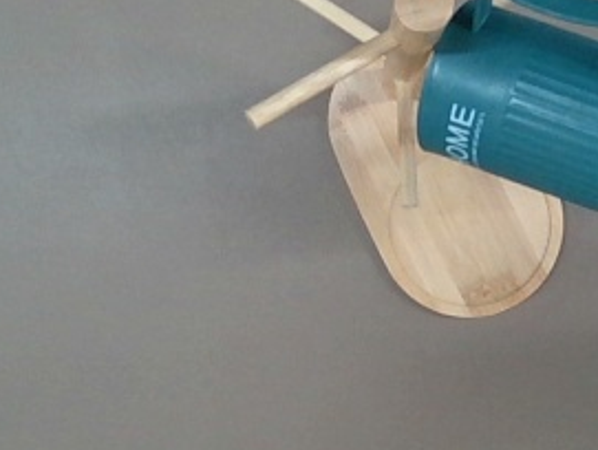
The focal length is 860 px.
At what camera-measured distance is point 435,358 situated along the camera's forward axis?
0.64m

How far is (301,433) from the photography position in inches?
25.41

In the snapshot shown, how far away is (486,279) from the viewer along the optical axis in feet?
2.04

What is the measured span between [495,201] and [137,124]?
26.8 cm

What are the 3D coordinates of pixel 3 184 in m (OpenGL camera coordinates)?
(-0.214, 0.030, -0.650)

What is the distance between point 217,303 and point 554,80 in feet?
1.14

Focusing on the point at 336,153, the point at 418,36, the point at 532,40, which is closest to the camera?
the point at 418,36

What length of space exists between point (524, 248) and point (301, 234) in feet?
0.54

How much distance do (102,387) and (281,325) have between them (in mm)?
140

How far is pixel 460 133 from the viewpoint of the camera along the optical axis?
395 millimetres

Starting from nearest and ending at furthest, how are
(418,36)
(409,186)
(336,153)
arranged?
(418,36)
(409,186)
(336,153)

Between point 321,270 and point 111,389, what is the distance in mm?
179

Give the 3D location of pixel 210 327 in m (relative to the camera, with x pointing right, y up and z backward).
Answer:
(-0.064, -0.076, -0.646)

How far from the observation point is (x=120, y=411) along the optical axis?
2.144 feet

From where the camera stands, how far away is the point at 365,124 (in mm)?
622

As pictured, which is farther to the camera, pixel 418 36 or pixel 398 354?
pixel 398 354

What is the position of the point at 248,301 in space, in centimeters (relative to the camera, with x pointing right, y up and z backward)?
(-3.6, -5.6, -64.3)

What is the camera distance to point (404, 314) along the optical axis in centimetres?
63.6

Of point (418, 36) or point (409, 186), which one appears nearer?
point (418, 36)

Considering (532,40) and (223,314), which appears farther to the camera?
(223,314)

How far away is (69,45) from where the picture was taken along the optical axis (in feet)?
2.11

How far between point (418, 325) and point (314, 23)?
23.6 centimetres

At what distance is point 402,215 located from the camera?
0.62 metres
